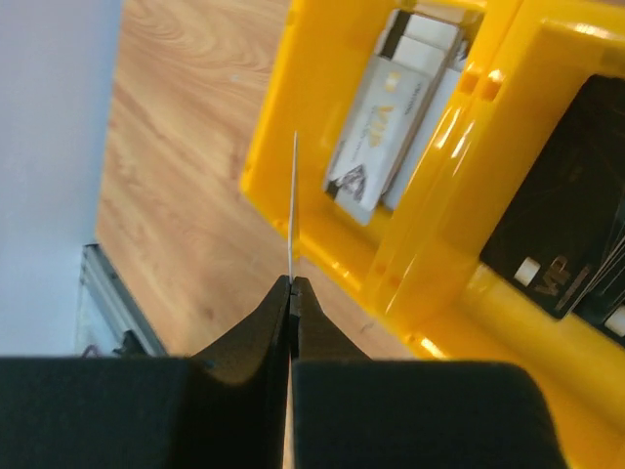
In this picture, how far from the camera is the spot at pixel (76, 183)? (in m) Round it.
0.67 metres

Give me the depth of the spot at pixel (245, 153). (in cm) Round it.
39 centimetres

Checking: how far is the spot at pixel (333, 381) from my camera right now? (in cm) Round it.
3 centimetres

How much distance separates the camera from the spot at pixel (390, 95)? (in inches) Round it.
10 inches

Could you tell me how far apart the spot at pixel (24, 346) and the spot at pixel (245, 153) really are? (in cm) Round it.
67 centimetres

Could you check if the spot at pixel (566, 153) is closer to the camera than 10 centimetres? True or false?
false

